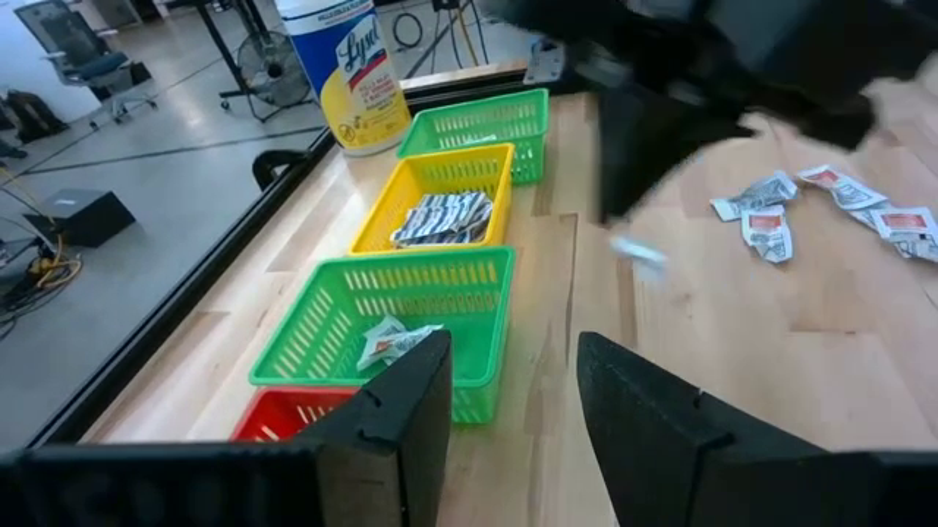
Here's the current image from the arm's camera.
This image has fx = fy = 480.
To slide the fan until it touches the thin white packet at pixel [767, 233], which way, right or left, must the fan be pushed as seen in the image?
right
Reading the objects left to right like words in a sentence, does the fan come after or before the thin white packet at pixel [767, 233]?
before
